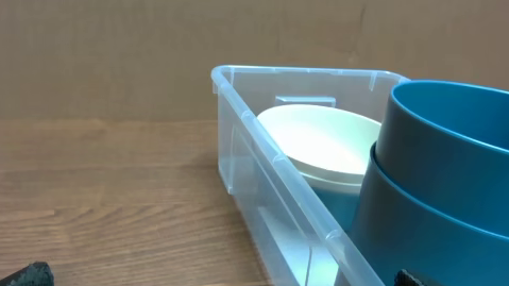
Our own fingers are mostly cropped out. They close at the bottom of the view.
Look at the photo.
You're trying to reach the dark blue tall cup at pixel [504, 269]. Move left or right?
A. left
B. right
B

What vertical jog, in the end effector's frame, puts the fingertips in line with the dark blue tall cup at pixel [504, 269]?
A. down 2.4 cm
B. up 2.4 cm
A

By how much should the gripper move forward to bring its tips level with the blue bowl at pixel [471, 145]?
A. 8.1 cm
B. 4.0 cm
B

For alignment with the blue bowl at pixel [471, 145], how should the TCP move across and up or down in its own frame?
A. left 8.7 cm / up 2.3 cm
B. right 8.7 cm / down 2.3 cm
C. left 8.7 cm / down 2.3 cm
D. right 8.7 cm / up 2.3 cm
D

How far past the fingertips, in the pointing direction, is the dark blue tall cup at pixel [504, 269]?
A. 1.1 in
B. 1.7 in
A

